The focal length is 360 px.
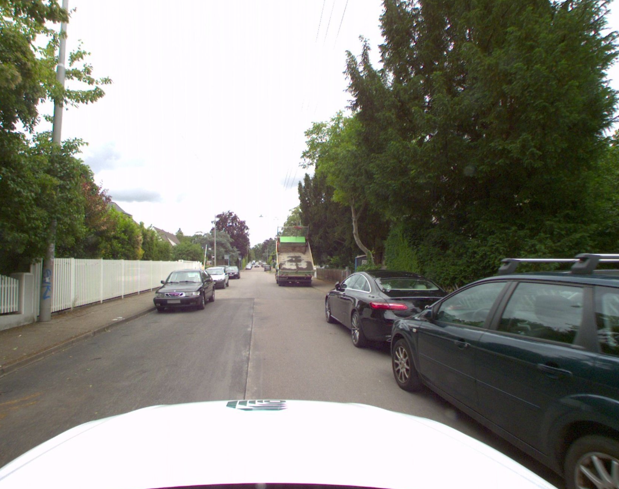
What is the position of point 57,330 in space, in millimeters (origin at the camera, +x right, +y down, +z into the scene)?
(-5720, 1930, 7384)

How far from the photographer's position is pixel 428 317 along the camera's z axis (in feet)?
13.2

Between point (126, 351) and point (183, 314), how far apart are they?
5029 millimetres

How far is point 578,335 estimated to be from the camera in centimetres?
318

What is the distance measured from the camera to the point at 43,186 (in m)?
7.41

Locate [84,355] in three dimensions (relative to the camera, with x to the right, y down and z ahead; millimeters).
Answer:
(-4060, 1963, 5916)

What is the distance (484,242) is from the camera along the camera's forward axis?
36.2 feet

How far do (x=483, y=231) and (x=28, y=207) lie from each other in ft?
38.4

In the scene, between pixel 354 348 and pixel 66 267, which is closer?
pixel 354 348

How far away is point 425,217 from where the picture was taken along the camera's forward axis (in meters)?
13.4

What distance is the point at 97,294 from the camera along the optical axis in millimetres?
12053

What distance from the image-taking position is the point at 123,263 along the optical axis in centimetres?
1456

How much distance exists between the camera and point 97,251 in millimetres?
12184

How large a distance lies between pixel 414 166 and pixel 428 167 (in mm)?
546

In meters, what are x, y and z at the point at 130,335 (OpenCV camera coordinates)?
(-4.10, 2.06, 7.70)

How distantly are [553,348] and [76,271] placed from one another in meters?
12.0

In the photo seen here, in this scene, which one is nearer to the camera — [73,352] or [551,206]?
[73,352]

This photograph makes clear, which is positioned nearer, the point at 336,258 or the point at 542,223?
the point at 542,223

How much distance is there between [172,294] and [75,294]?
3005mm

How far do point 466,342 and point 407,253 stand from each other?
441 inches

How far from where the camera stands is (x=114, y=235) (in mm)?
13430

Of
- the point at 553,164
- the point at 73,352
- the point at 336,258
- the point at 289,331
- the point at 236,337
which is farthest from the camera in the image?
the point at 336,258

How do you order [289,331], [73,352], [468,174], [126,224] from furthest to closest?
[126,224], [468,174], [289,331], [73,352]
